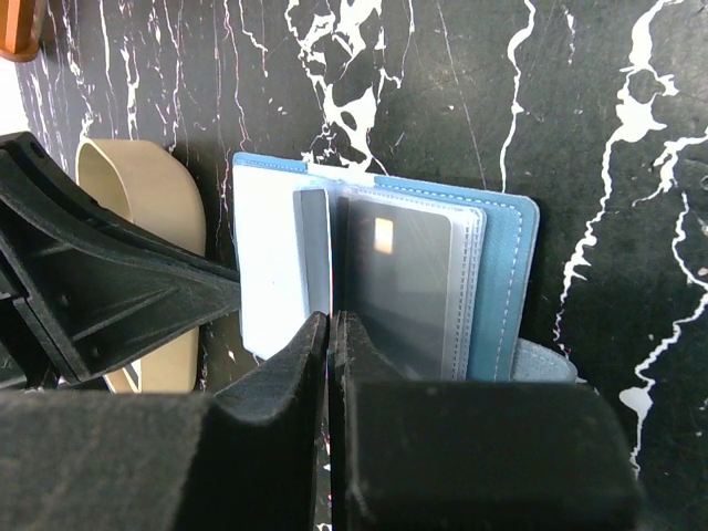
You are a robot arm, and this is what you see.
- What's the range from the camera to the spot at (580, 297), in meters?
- It's roughly 0.115 meters from the lens.
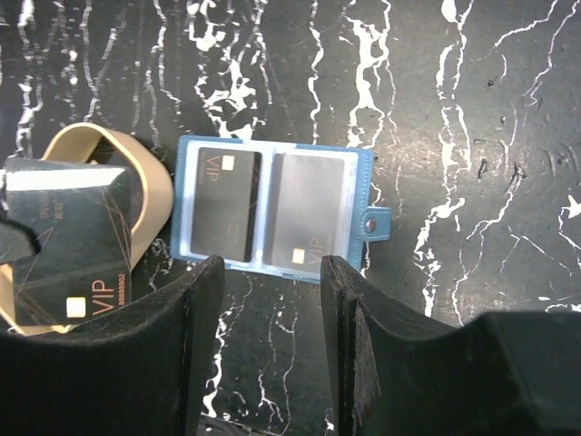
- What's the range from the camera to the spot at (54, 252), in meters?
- It's roughly 0.172 meters from the lens.
